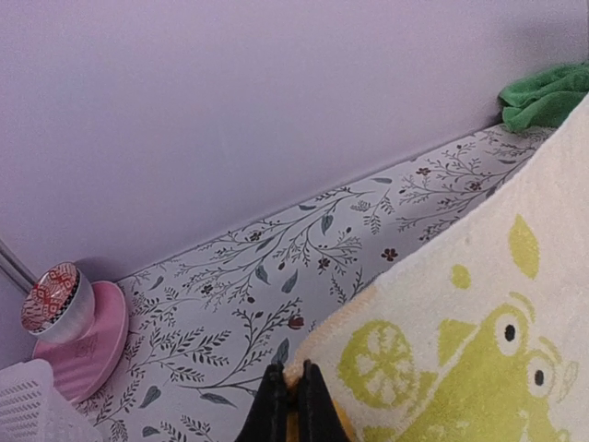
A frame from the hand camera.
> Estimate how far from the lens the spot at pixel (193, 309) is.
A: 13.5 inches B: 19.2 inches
A: 13.5 inches
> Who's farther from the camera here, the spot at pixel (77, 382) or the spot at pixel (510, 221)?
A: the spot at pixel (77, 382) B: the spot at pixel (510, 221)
A: the spot at pixel (77, 382)
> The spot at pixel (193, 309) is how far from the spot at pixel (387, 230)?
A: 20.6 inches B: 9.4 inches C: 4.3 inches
B: 9.4 inches
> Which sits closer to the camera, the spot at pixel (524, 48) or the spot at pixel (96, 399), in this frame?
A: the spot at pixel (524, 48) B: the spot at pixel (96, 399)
B: the spot at pixel (96, 399)
